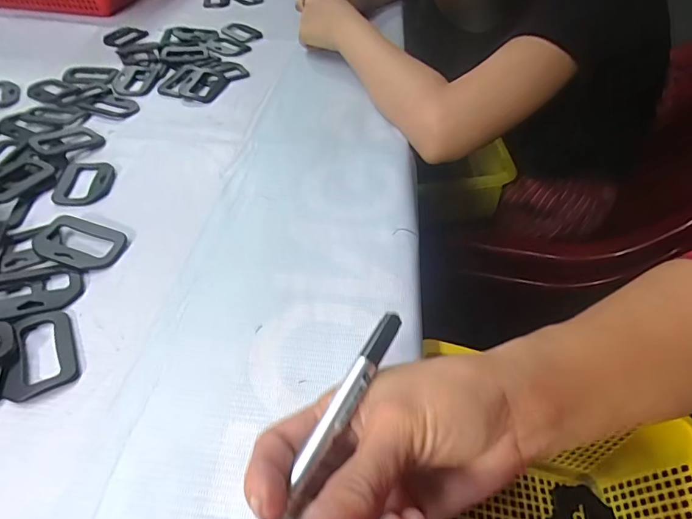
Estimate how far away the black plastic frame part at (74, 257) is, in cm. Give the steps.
Opposite edges: (38, 233), (117, 259)
Physical size ≈ 6.2 cm
Apparent size = √((117 - 38)² + (259 - 233)²) = 83 px
Focal length ≈ 460 px
Distance from the camera = focal length · physical size / apparent size = 460 · 6.2 / 83 = 34.4 cm
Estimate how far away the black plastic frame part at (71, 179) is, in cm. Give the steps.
Opposite edges: (56, 184), (113, 184)
Physical size ≈ 5.0 cm
Apparent size = 113 - 56 = 57 px
Distance from the camera = focal length · physical size / apparent size = 460 · 5.0 / 57 = 40.4 cm
